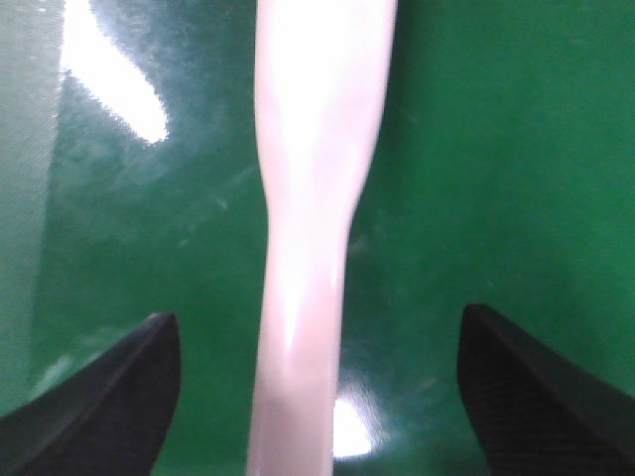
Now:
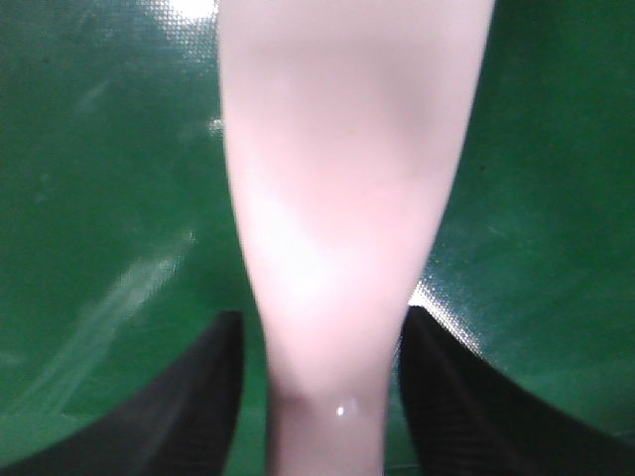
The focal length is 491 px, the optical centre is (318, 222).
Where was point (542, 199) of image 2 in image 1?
[510, 265]
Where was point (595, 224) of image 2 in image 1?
[543, 283]
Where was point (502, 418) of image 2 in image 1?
on the gripper
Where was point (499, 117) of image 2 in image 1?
[484, 210]
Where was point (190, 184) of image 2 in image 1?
hidden
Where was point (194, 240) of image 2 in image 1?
hidden
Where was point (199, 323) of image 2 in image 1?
on the gripper
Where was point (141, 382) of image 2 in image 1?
on the gripper
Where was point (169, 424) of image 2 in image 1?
on the gripper
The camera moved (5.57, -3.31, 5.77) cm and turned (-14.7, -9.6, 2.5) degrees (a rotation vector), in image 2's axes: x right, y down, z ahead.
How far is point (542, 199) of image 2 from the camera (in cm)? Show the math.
Same point in image 1: (510, 265)
Lens distortion: small
Corrected for the turn = (510, 265) rotated by (14.7, 9.6, -2.5) degrees = (615, 125)
Shift in y = 125 - 199 = -74 px
Pixels from centre = 125 - 222 = -97 px
Depth = (focal length · move down - pixels from centre · move ahead) / shift = (491 · (-3.31) - (-97) · 5.77) / (-74) = (-1625.21 - (-559.69)) / (-74) = -1065.52 / (-74) = 14.4 cm
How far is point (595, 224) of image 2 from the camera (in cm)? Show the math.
Same point in image 1: (543, 283)
Lens distortion: small
Corrected for the turn = (543, 283) rotated by (14.7, 9.6, -2.5) degrees = (653, 143)
Shift in y = 143 - 224 = -81 px
Pixels from centre = 143 - 222 = -79 px
Depth = (focal length · move down - pixels from centre · move ahead) / shift = (491 · (-3.31) - (-79) · 5.77) / (-81) = (-1625.21 - (-455.83)) / (-81) = -1169.38 / (-81) = 14.4 cm
